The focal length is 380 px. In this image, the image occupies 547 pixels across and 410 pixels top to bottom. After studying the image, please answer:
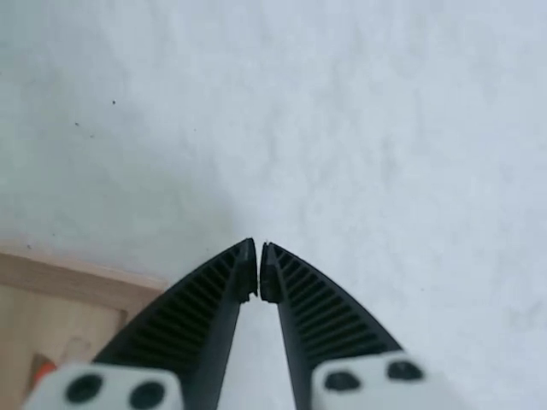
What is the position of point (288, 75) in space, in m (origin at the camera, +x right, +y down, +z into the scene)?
(0.002, -0.045, 0.135)

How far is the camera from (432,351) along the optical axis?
0.15 m

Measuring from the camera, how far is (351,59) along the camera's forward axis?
0.14 meters

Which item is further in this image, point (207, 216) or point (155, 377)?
point (207, 216)

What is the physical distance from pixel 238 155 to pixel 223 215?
0.02m

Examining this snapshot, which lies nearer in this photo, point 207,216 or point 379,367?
point 379,367

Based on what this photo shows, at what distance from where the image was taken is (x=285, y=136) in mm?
138

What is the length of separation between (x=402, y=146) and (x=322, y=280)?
0.06 metres

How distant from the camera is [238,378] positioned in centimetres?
14.8

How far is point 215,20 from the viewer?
131 mm

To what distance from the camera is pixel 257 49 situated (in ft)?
0.44

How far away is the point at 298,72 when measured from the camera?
13.5 centimetres

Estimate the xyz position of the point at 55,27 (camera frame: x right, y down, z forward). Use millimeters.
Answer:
(-75, -59, 128)

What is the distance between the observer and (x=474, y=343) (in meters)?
0.15

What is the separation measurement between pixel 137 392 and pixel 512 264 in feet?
0.46

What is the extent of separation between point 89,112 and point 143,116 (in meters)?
0.02

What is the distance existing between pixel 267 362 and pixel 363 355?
0.07 m

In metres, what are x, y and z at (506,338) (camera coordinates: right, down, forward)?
(0.089, 0.053, 0.153)

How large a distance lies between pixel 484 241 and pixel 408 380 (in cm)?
9.3

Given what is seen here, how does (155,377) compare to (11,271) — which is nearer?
(155,377)

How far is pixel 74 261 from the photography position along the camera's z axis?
0.14 metres
